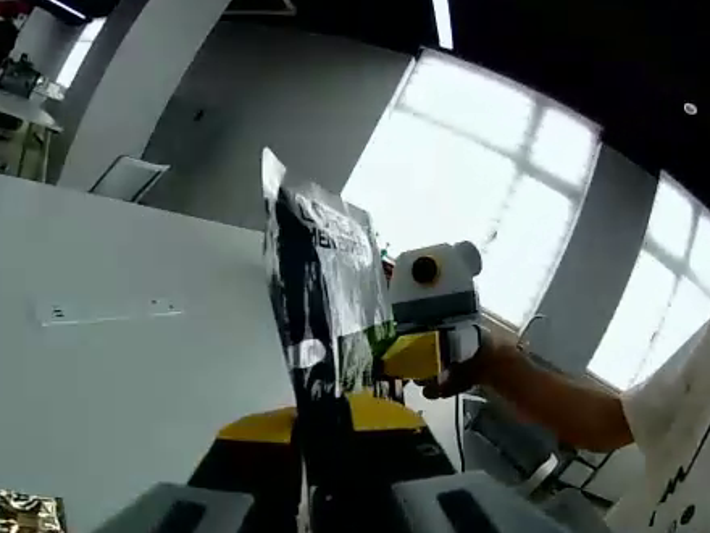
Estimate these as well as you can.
> please estimate depth for point (513, 204)
[centimeters]
237
> Give the depth of point (204, 144) relative to the camera. [centimeters]
291
> Please report the distance between the lens and point (573, 162). [centimeters]
222
> what is distance of point (131, 310) to the camera
[centimeters]
46
> How far is point (444, 304) from point (204, 144)? [centimeters]
327
> What depth would a depth sensor at the camera report for point (49, 205)? [centimeters]
55
> Which of point (444, 304) or point (178, 170) is the shorter distance from the camera?
point (444, 304)
